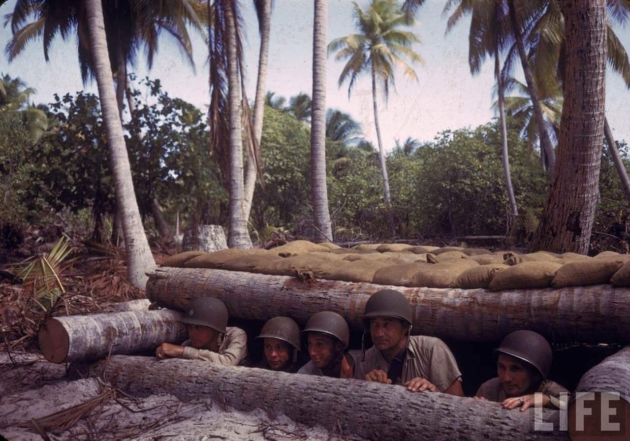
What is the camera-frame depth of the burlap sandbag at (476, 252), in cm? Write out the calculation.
Edges: (462, 252), (491, 252)
Actual size across the line of sight ≈ 31.4 cm
Size in the image = 491 − 462 = 29 px
Focal length ≈ 500 px
Depth = focal length × actual size / size in the image = 500 × 31.4 / 29 = 541.4 cm
